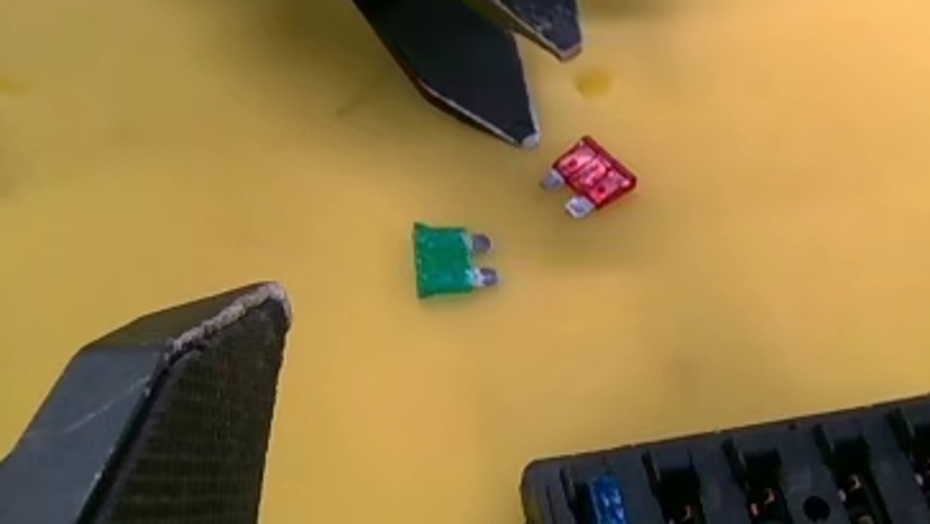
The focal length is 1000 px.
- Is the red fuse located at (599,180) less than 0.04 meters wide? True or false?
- true
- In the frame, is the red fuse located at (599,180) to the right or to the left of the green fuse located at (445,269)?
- right
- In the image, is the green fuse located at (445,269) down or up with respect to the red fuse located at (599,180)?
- down
